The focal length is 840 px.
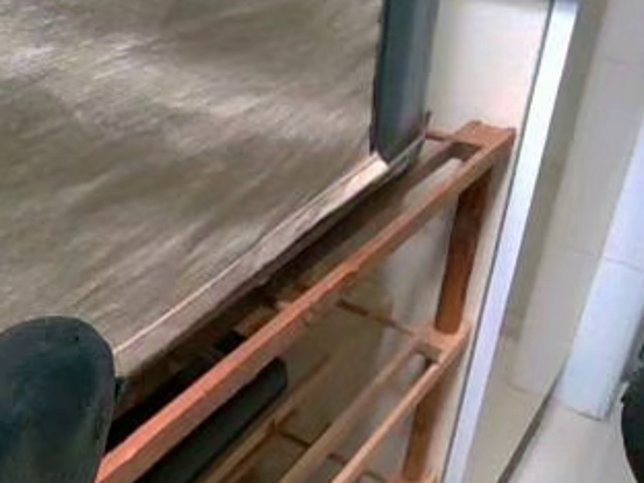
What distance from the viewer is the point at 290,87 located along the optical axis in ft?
1.20

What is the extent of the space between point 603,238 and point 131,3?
853 mm

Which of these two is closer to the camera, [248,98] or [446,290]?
[248,98]

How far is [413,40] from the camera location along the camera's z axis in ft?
1.56

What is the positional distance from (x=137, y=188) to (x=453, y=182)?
30.2 cm

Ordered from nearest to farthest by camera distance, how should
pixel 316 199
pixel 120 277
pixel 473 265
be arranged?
pixel 120 277, pixel 316 199, pixel 473 265

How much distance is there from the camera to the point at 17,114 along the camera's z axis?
0.792 feet

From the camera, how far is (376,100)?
45.4cm

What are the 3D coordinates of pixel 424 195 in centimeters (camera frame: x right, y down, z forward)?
(6.9, -3.2, 57.2)

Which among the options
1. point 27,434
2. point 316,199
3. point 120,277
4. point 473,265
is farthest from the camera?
point 473,265

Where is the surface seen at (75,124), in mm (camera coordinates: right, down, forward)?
(-78, -37, 261)

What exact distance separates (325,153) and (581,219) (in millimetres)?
519

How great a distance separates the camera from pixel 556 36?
23.15 inches

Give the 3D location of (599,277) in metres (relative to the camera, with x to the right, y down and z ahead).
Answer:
(0.357, 0.046, 1.071)

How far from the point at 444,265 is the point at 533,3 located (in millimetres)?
210

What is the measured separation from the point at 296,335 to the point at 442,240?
261 mm

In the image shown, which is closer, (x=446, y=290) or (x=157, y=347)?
(x=157, y=347)

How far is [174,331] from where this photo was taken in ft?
1.12

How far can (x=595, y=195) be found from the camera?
87.3 cm

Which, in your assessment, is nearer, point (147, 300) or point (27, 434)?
point (27, 434)

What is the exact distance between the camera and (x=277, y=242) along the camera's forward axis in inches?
15.58

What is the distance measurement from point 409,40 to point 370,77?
0.176 feet

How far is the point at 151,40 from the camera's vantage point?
281 mm
